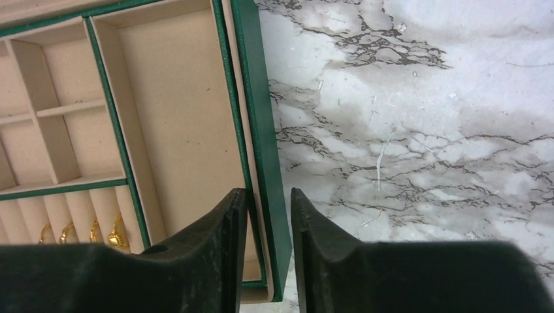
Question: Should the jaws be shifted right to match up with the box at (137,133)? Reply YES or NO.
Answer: NO

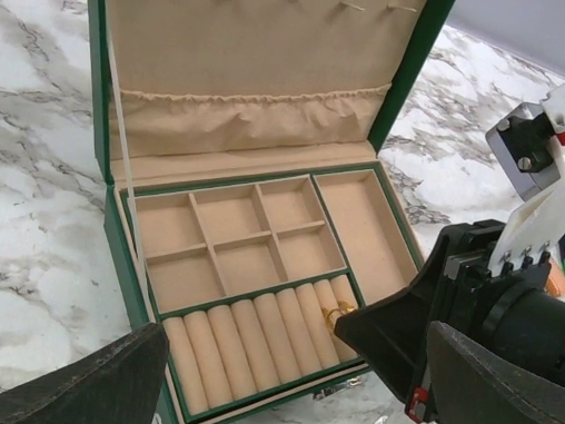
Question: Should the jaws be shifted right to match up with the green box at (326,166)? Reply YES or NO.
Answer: YES

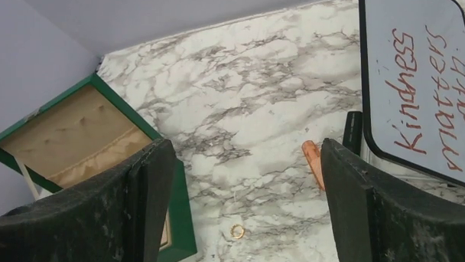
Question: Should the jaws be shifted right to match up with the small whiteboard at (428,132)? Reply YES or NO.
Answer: YES

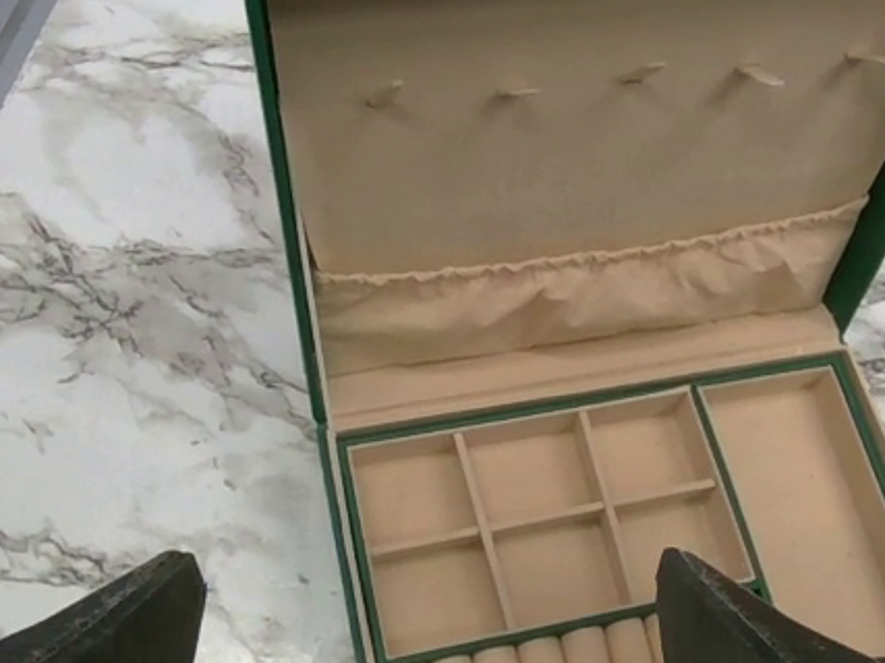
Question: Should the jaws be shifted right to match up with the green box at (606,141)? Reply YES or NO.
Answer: YES

